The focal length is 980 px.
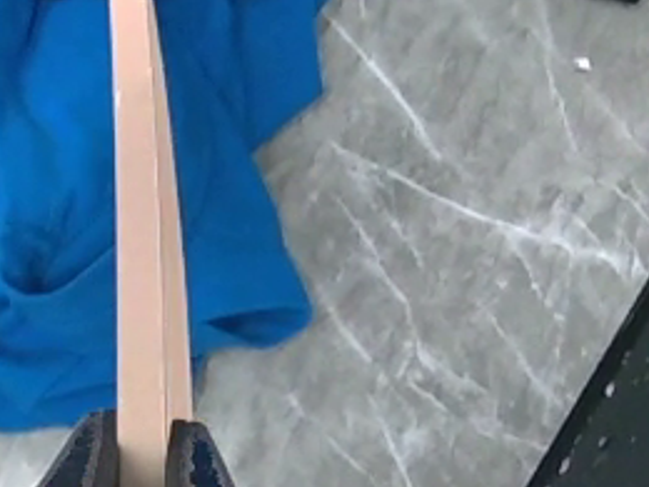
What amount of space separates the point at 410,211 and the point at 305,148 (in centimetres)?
5.4

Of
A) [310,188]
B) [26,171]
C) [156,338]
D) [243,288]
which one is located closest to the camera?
[156,338]

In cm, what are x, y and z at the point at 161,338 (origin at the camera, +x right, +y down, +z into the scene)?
(-2.3, 1.3, 13.4)

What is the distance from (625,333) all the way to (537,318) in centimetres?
3.8

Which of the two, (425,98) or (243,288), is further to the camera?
(425,98)

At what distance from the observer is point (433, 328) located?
427mm

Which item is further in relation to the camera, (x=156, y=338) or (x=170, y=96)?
(x=170, y=96)

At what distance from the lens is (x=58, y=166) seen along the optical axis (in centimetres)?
37.5

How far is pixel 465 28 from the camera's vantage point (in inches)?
18.67

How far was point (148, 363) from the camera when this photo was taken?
0.132 meters

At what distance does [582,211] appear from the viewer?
45.1 centimetres

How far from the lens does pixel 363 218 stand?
0.440 meters

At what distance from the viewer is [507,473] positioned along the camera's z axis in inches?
16.18

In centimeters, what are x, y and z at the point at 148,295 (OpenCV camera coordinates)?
(-2.5, 0.7, 13.8)

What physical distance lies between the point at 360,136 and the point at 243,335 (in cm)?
11.1

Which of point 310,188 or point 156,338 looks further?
point 310,188

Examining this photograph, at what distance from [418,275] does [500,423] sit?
7.1 centimetres

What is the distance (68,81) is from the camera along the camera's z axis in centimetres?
41.3

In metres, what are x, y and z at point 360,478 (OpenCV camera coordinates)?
(0.015, 0.097, 0.404)

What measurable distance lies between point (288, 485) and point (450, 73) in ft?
0.663

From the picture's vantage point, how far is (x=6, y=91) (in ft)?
1.306

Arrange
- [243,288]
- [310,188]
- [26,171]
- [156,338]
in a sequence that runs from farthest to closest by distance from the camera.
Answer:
[310,188] → [243,288] → [26,171] → [156,338]

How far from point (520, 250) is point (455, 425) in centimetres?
8.3
